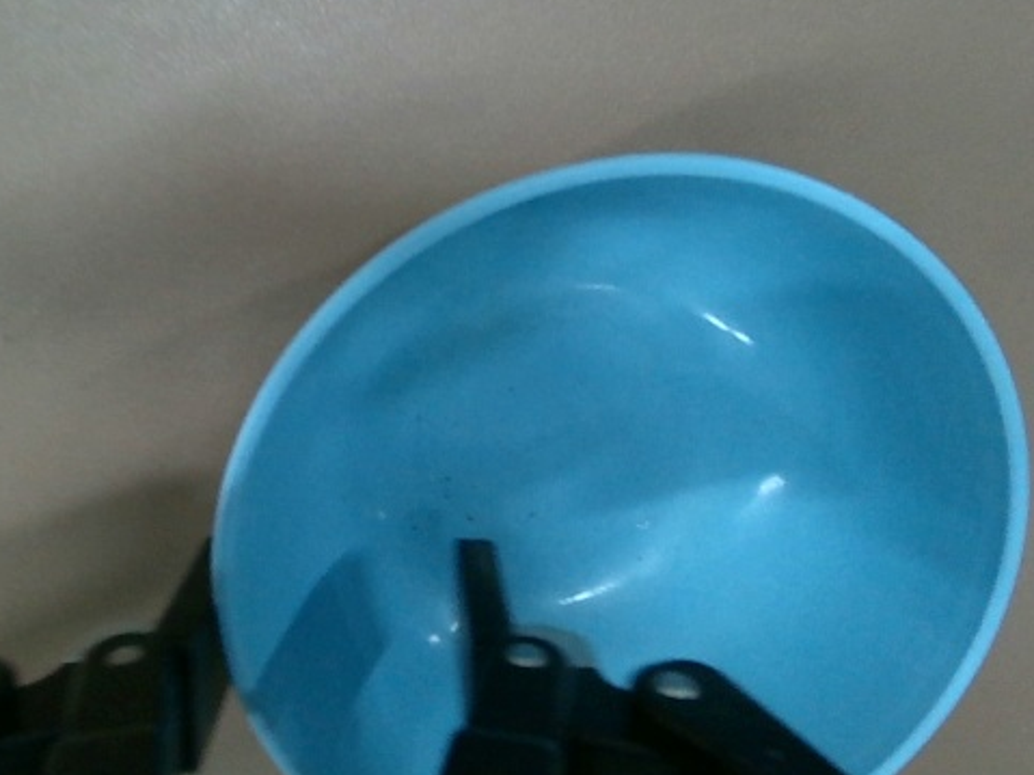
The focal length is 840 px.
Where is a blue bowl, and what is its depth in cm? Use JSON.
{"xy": [719, 406], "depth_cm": 17.1}
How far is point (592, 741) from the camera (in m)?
0.104
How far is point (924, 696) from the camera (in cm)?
14.7
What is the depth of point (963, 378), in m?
0.137
